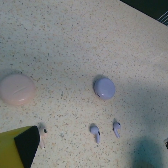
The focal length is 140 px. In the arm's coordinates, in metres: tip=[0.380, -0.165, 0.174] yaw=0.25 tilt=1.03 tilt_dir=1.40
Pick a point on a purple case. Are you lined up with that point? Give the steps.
Purple case: at (104, 88)
Going straight down, the gripper lands at: (47, 138)
Offset right in the picture ≈ 0.095 m
Offset up in the picture ≈ 0.102 m
Picture right, in the arm's axes = (cos(yaw), sin(yaw)) = (cos(0.25), sin(0.25)) = (0.969, 0.247)
Picture up, in the arm's axes = (-sin(yaw), cos(yaw)) = (-0.247, 0.969)
Move = offset right · picture right + offset up · picture up = 0.095 · (0.969, 0.247) + 0.102 · (-0.247, 0.969) = (0.067, 0.122) m
Goal = tip + move = (0.380, -0.165) + (0.067, 0.122) = (0.447, -0.043) m
Distance to move = √(0.067² + 0.122²) = 0.139 m
Lined up (within 0.02 m)? 0.139 ≥ 0.02, so no
